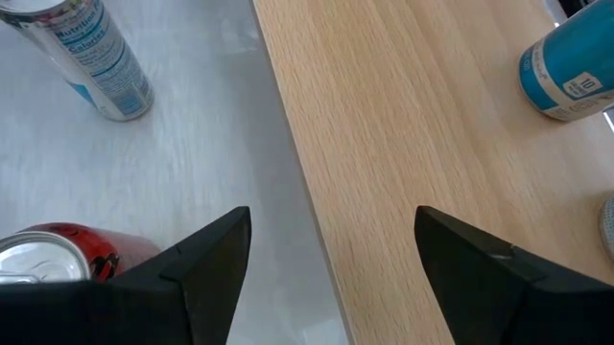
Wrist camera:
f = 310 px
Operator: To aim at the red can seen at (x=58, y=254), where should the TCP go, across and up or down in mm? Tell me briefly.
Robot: Translate 127 mm to the left and 32 mm down.
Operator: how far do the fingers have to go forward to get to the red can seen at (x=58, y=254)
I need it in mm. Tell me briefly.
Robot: It's 27 mm.
